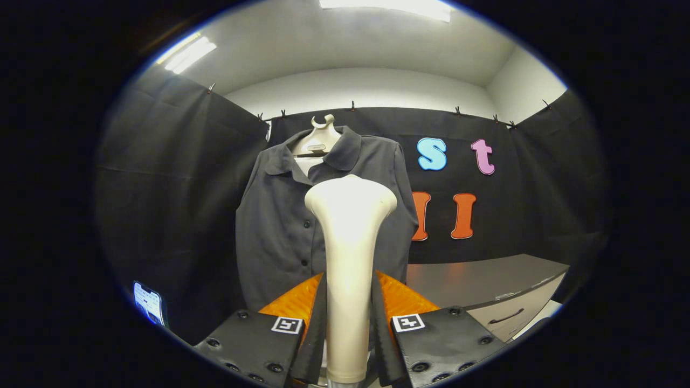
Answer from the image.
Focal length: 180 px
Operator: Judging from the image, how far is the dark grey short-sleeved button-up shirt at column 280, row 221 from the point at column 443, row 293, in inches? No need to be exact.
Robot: around 18 in
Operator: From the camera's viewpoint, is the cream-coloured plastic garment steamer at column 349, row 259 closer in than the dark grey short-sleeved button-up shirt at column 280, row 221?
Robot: yes
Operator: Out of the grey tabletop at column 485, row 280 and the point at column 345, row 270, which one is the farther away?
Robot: the grey tabletop at column 485, row 280
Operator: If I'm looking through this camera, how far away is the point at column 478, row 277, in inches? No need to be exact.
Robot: around 15 in
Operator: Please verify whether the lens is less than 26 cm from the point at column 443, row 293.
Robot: no
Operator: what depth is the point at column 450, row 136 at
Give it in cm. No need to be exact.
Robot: around 108 cm
